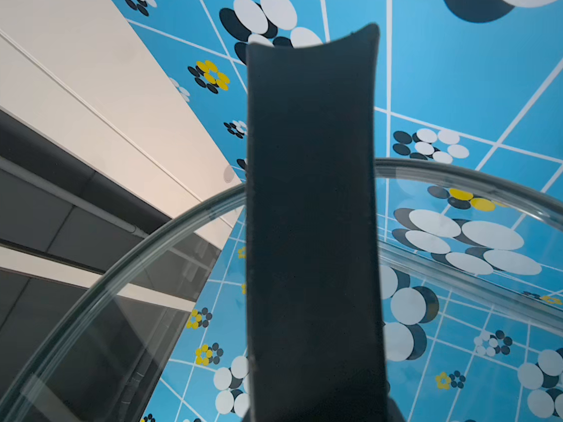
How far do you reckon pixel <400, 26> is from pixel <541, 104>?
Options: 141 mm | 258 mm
141 mm
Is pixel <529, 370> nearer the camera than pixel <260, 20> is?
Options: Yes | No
No
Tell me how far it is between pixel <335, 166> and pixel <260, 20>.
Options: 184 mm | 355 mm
355 mm
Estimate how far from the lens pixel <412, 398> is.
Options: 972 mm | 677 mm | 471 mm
677 mm
